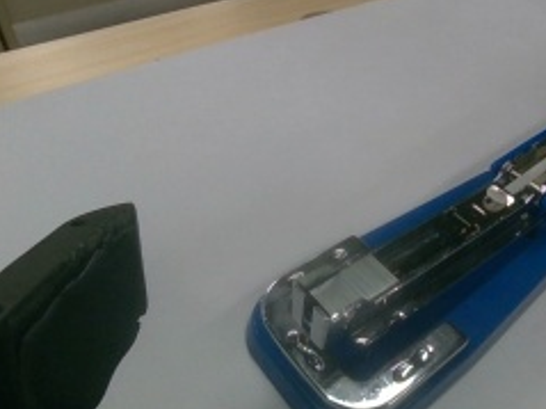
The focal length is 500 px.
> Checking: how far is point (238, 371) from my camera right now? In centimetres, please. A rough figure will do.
I'd say 16 cm.
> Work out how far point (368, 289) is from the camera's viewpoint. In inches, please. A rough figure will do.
Somewhere near 5 in.
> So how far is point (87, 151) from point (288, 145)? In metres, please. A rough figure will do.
~0.09 m
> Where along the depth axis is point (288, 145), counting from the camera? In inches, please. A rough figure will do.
Depth: 9 in.
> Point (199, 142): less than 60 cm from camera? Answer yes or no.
yes
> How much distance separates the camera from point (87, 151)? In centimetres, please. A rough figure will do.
Maybe 23 cm.
